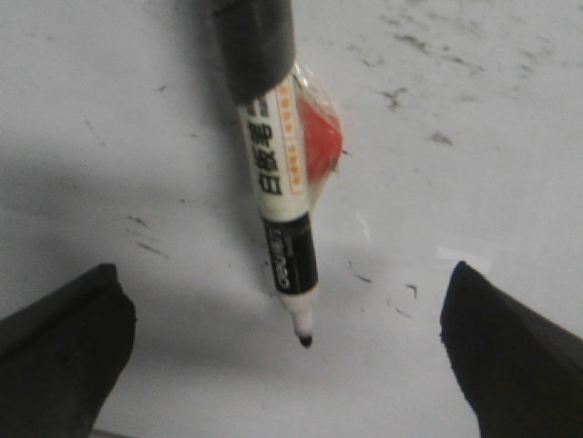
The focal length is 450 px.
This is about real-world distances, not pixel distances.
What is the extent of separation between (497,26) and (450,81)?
0.018 m

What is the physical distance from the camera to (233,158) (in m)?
0.149

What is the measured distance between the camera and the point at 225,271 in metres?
0.178

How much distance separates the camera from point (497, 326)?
8.2 cm

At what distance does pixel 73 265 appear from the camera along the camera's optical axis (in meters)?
0.183

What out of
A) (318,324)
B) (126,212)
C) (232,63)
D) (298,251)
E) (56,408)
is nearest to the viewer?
(56,408)

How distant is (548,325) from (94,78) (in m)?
0.135

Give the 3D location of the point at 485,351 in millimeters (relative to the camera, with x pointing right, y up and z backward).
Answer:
(37, -29, -87)

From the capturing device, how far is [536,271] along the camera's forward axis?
6.41 inches

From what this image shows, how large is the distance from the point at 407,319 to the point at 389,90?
0.319 feet

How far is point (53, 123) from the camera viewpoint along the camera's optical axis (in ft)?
0.486

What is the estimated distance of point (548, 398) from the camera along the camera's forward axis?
0.068 meters

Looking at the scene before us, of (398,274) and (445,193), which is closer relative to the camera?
(445,193)

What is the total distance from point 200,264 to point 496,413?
12.0 centimetres

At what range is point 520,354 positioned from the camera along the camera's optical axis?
0.075m

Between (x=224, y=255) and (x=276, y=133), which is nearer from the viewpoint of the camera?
(x=276, y=133)

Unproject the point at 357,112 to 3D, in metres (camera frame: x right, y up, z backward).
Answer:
(0.020, 0.026, -0.137)

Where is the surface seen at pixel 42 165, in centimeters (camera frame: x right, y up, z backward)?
(-8.7, 1.2, -15.7)

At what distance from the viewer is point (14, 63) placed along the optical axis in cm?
13.8

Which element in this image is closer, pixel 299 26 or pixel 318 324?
pixel 299 26

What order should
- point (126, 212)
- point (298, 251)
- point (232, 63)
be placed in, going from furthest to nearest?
point (126, 212)
point (298, 251)
point (232, 63)

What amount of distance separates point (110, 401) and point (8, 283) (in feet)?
0.294

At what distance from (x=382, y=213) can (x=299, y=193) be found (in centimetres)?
4.3
